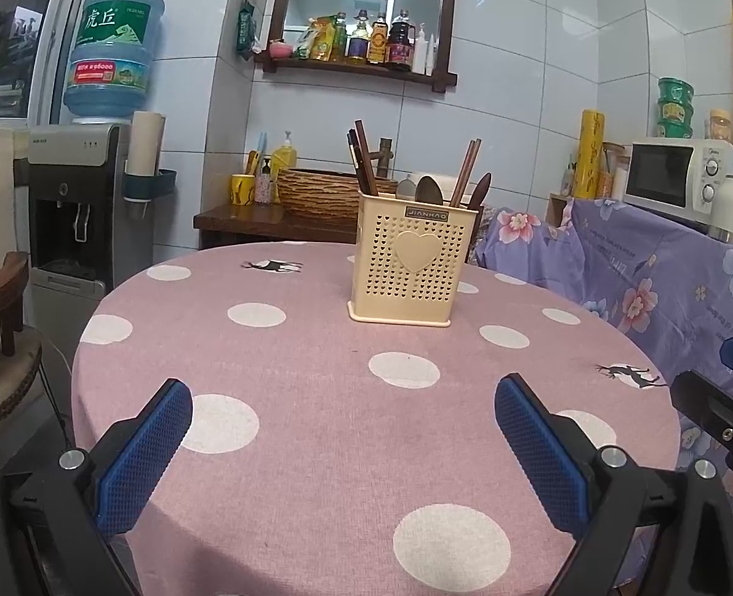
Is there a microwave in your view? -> Yes, there is a white microwave on the right.
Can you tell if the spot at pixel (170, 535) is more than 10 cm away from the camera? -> Yes.
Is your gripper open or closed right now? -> It's open.
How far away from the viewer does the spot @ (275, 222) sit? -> 100.8 cm.
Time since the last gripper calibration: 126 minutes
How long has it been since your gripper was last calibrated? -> 126 minutes
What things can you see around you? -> I can see a table with a spotted cloth, a utensil holder with chopsticks and spoons, a water dispenser, a microwave, a woven basket and a shelf of bottles.
